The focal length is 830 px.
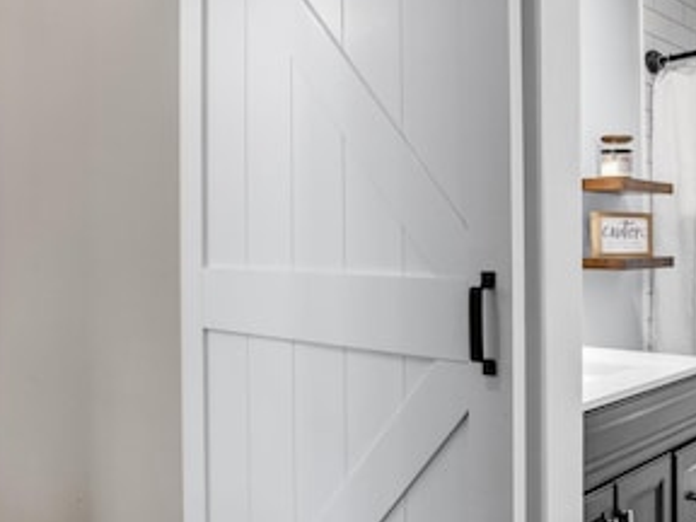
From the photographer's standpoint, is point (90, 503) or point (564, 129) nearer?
point (564, 129)

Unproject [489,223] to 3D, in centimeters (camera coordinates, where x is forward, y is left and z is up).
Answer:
(132, -23, 6)

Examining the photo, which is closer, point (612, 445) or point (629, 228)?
point (612, 445)

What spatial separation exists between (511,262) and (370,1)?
1.84ft

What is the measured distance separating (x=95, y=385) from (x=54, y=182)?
64cm

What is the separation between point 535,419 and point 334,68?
0.74 metres

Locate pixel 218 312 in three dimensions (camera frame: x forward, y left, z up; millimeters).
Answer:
(1828, 282, -114)

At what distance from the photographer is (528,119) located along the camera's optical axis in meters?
1.33

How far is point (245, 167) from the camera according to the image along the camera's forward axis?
177cm

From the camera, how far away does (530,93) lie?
4.35ft

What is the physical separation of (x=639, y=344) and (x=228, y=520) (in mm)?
1857

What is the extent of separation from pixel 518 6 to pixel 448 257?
1.37ft

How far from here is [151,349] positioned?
2142 millimetres

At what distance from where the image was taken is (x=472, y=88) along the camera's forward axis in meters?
1.34

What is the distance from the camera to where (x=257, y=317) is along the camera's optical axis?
1.73 metres

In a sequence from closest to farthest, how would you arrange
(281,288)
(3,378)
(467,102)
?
(467,102)
(281,288)
(3,378)

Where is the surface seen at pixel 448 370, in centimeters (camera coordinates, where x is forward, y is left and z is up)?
(138, -17, -18)

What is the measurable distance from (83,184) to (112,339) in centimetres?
47

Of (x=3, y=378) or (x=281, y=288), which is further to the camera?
(x=3, y=378)

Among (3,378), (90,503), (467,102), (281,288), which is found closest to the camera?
(467,102)

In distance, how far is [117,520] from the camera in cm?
227

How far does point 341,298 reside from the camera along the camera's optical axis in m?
1.55

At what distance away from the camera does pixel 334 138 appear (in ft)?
5.17
